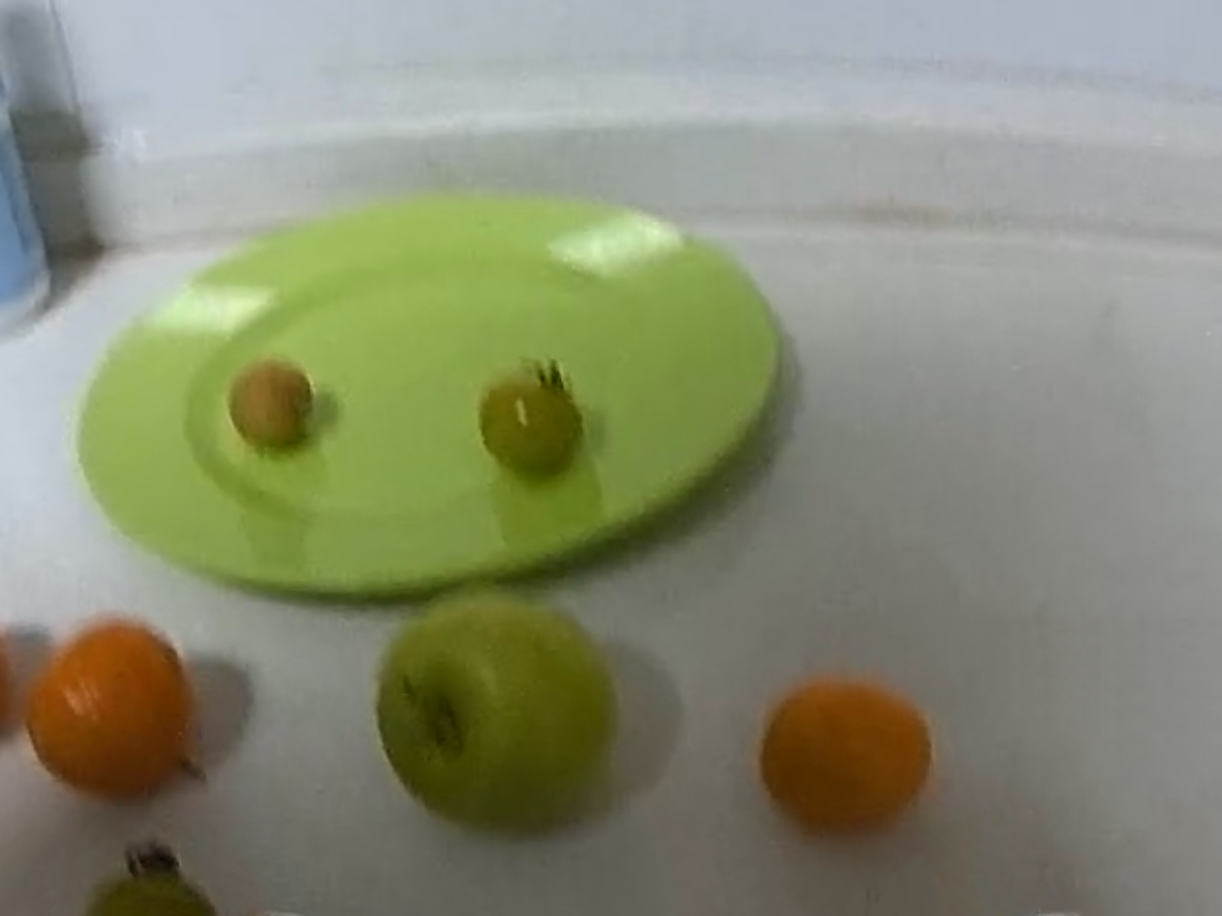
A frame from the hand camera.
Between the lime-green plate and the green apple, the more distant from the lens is the lime-green plate.
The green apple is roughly 0.05 metres across.
